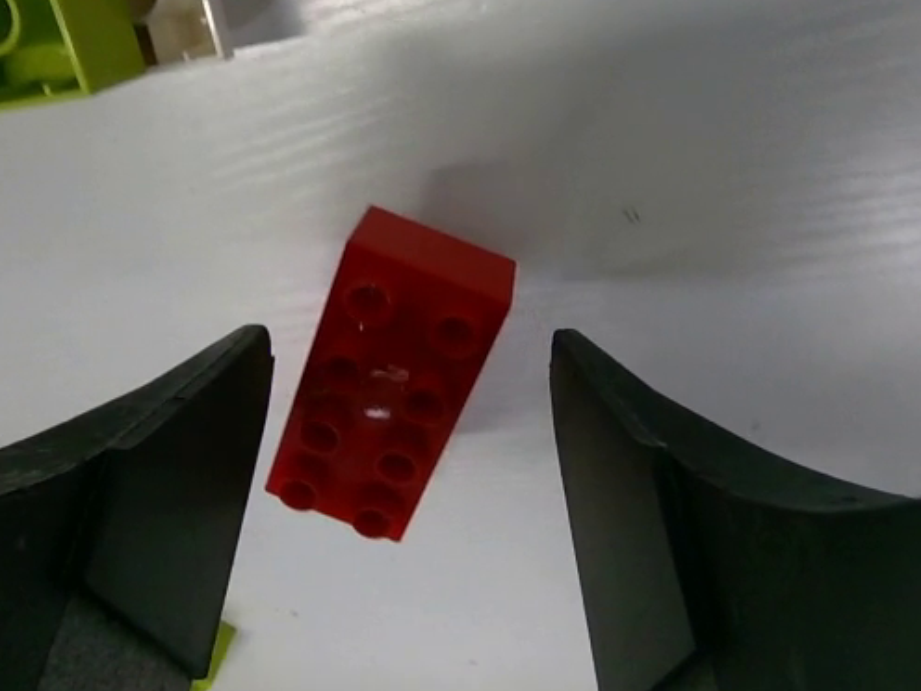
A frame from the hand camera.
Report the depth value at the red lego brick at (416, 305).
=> It's 124 mm away.
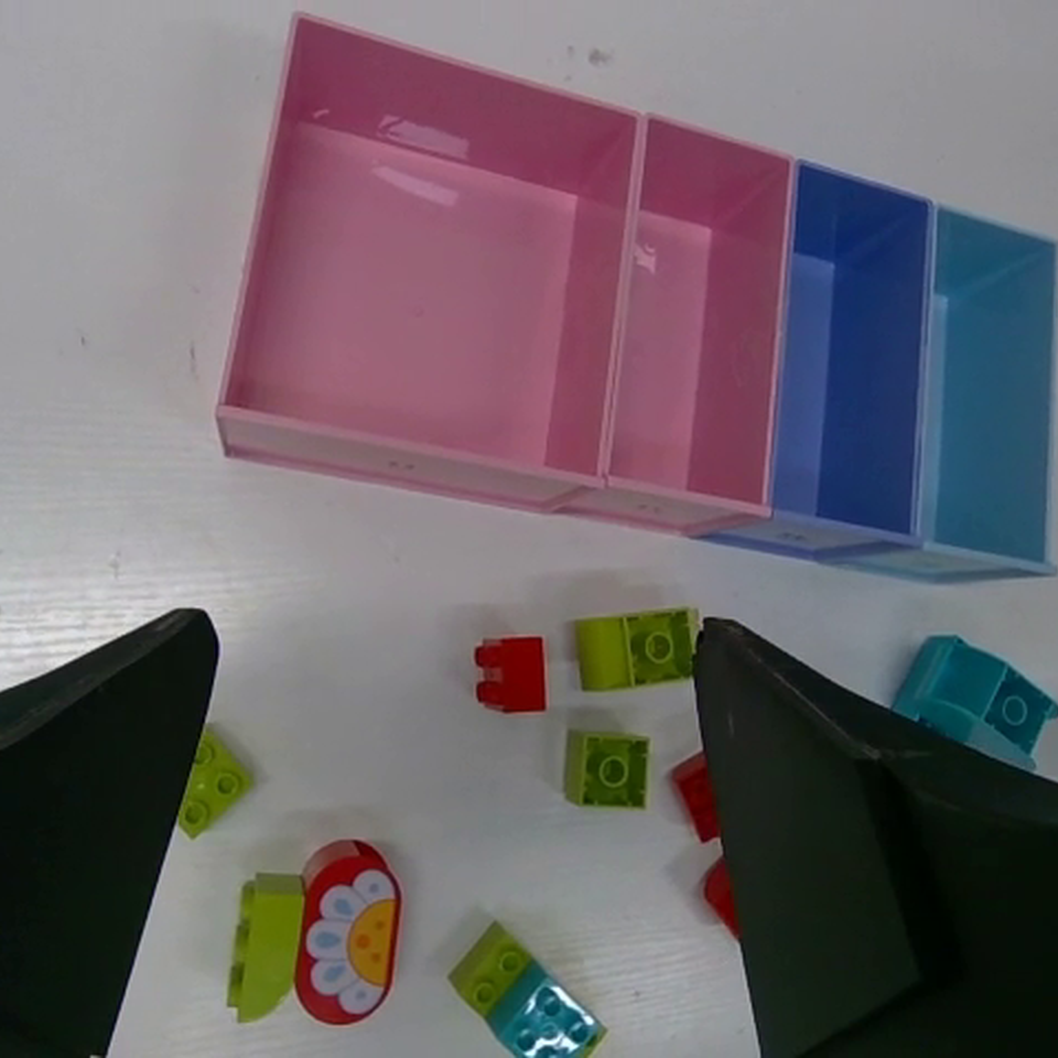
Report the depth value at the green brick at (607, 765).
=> It's 390 mm away.
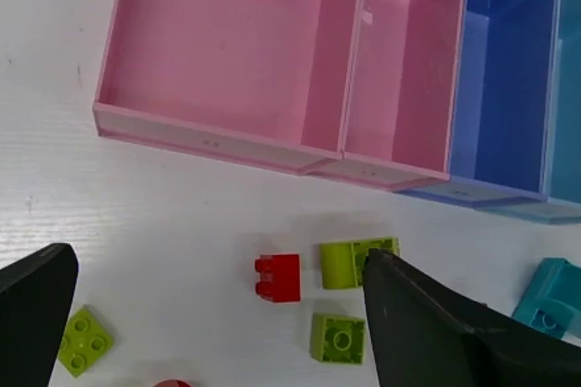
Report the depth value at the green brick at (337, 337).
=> It's 365 mm away.
